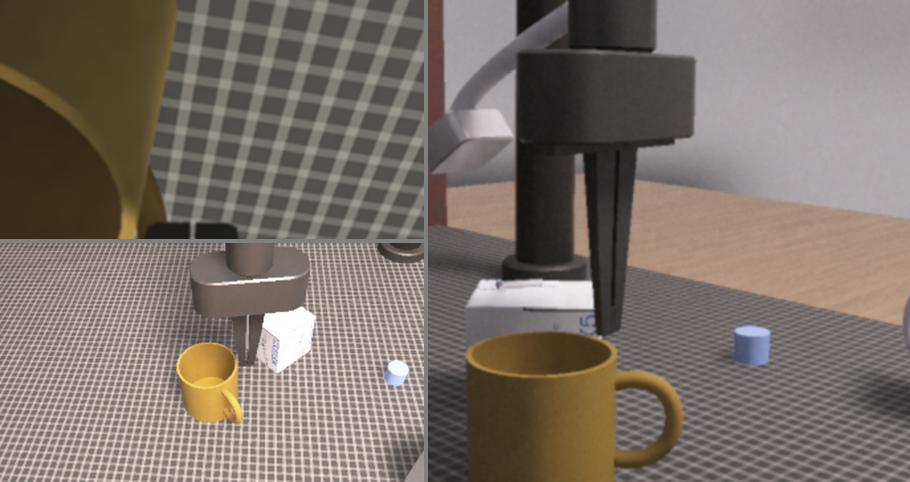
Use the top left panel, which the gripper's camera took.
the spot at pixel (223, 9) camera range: 19.5 centimetres.
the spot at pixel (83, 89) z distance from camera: 12.6 centimetres.
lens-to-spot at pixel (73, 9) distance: 13.7 centimetres.
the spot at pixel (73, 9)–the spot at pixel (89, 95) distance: 2.2 centimetres.
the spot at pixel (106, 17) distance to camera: 14.4 centimetres.
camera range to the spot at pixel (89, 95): 12.6 centimetres.
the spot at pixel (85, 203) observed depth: 18.0 centimetres.
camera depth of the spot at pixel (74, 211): 18.0 centimetres.
